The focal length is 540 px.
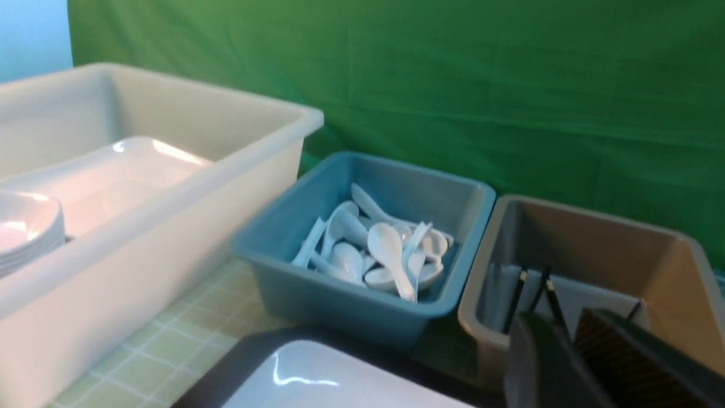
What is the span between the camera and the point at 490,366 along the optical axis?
1.466 ft

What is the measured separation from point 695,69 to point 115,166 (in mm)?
762

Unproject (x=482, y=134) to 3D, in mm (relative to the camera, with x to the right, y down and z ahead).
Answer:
(150, -87, 675)

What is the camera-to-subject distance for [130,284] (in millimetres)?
489

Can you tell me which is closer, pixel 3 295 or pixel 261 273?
pixel 3 295

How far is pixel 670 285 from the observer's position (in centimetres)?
59.9

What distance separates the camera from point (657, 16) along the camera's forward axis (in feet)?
1.80

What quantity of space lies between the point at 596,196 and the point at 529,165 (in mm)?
85

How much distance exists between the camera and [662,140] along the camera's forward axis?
594 mm

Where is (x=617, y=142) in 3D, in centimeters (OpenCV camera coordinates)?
(28.9, -7.0, 61.4)

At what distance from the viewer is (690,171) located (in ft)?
1.95

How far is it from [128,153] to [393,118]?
42.8 cm

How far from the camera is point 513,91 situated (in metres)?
0.64

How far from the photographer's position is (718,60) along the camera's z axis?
0.54 meters

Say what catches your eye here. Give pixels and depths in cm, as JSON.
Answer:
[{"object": "brown tub", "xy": [660, 267], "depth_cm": 60.8}, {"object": "tray", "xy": [232, 374], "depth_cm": 46.5}, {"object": "plate", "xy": [344, 385], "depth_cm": 46.6}, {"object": "chopsticks", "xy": [535, 295], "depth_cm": 63.5}]

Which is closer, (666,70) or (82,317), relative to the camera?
(82,317)

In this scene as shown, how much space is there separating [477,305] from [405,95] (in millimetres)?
322

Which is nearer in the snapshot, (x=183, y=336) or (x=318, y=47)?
(x=183, y=336)
